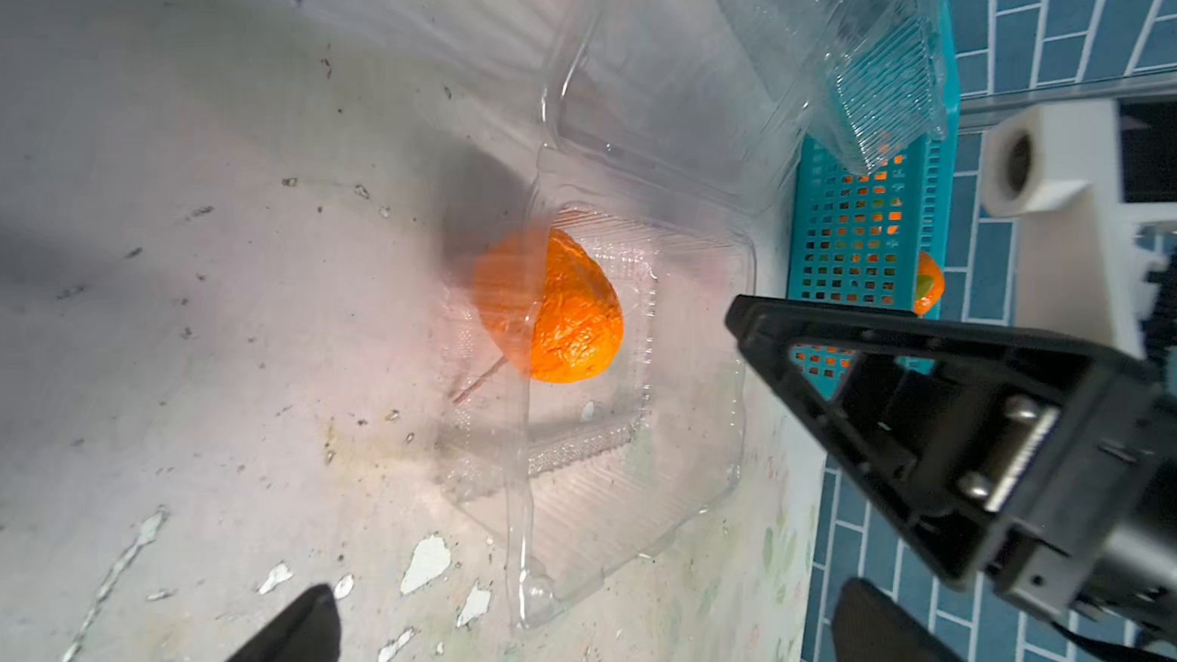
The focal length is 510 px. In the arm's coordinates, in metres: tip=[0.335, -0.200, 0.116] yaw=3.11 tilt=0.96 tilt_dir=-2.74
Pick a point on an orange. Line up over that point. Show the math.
Orange: pixel (581, 317)
Where the gripper would land: (328, 447)
Gap right in the image: about 0.060 m
Gap up in the image: about 0.035 m
Image right, in the arm's axes = (cos(yaw), sin(yaw)) = (cos(3.11), sin(3.11)) = (-1.000, 0.032)
Image up, in the arm's axes = (-sin(yaw), cos(yaw)) = (-0.032, -1.000)
Move = gap right * image right + gap up * image up = 0.060 * (-1.000, 0.032) + 0.035 * (-0.032, -1.000) = (-0.061, -0.033) m
Goal = tip + move = (0.335, -0.200) + (-0.061, -0.033) = (0.274, -0.233) m
Distance to move = sqrt((-0.061)^2 + (-0.033)^2) = 0.069 m
Lined up to begin with (within 0.02 m)? 0.069 >= 0.02, so no
